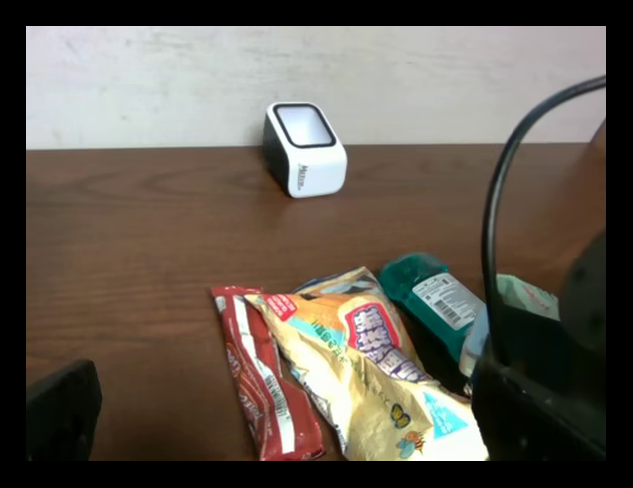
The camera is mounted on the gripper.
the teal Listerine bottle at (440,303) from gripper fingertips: 30.1cm
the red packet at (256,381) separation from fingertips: 19.9cm
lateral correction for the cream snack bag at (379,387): right
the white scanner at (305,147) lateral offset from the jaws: right by 2.8cm
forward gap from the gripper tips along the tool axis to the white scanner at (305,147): 44.4cm
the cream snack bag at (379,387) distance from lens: 27.0cm
